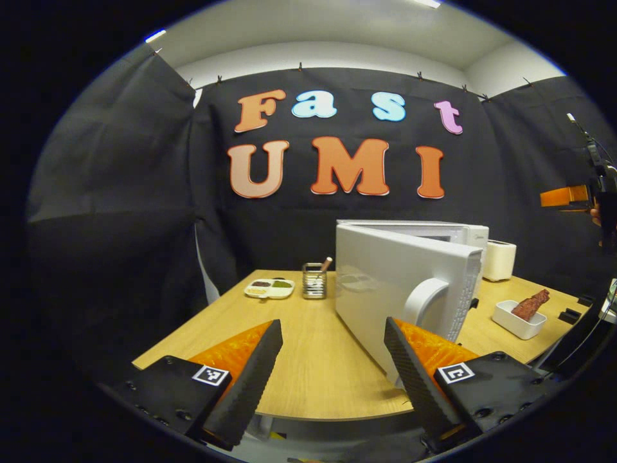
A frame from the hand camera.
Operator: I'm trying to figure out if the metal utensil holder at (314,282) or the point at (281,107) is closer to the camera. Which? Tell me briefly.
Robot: Closer: the metal utensil holder at (314,282)
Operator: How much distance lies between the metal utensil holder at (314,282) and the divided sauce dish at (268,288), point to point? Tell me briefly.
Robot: Roughly 6.5 inches in a straight line.
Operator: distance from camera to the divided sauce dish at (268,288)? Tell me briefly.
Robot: The divided sauce dish at (268,288) sits about 26.5 inches away.
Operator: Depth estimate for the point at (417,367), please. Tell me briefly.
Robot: The depth is 2.8 inches.
